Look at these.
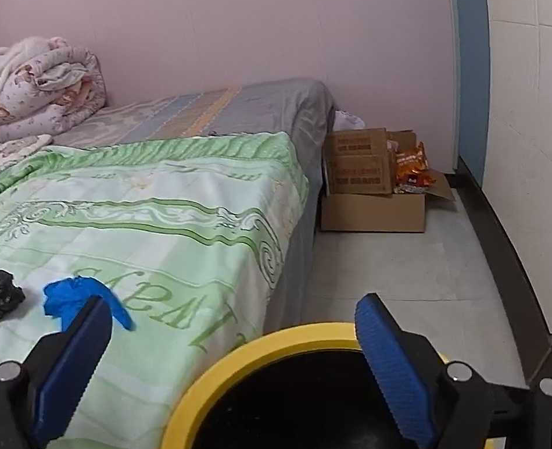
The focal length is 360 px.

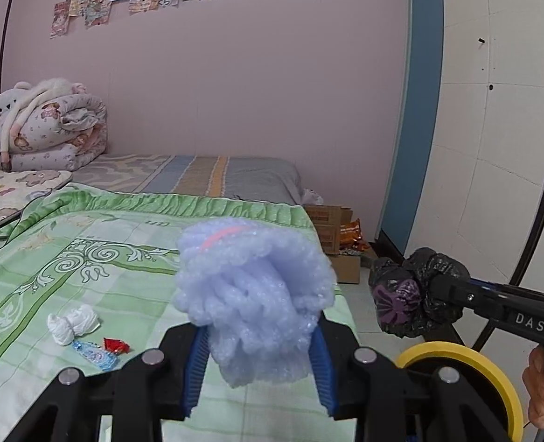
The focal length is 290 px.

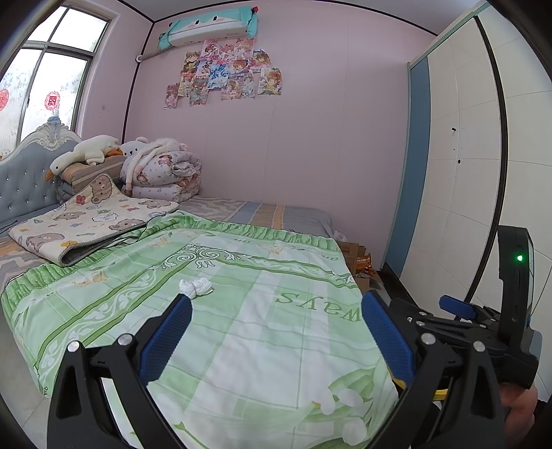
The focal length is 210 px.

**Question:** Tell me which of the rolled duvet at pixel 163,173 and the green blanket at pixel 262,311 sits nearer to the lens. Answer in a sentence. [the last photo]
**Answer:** It's the green blanket.

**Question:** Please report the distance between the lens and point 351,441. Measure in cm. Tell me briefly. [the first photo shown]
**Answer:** About 42 cm from the camera.

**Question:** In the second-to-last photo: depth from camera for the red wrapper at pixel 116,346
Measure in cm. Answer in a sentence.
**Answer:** It's roughly 32 cm from the lens.

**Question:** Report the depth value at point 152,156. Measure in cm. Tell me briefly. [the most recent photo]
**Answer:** Roughly 133 cm from the viewpoint.

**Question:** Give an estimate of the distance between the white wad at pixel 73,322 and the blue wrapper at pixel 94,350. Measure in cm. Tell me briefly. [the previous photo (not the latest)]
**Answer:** Approximately 5 cm.

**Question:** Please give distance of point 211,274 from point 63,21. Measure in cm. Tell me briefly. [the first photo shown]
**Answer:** Estimated: 201 cm.

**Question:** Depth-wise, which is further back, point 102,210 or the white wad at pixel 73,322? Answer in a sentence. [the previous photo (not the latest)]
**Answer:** Point 102,210 lies farther out.

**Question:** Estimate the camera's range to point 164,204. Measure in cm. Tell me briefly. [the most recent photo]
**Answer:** Depth: 117 cm.

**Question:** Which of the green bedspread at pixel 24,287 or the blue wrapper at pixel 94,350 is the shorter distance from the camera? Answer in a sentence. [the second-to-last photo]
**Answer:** That would be the blue wrapper.

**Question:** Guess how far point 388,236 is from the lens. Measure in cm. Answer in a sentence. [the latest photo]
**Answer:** I'd estimate 178 cm.

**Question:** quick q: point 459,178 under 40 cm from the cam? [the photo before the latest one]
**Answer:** no

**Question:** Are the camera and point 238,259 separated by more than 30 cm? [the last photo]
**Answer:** yes

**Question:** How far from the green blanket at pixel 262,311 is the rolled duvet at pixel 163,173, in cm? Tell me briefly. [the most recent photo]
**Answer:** Approximately 131 cm.

